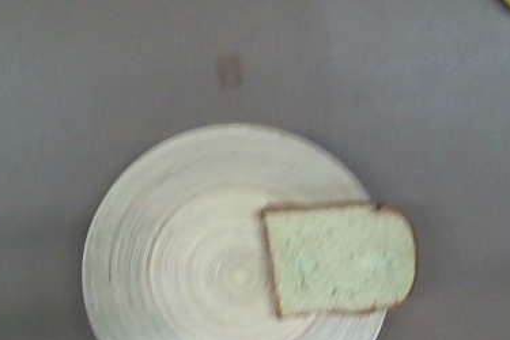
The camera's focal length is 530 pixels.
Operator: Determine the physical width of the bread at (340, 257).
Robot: I'd say 14.0 centimetres.
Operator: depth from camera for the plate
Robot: 54.9 centimetres, roughly.
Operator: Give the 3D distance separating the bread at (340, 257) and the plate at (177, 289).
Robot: It's about 17.2 centimetres.
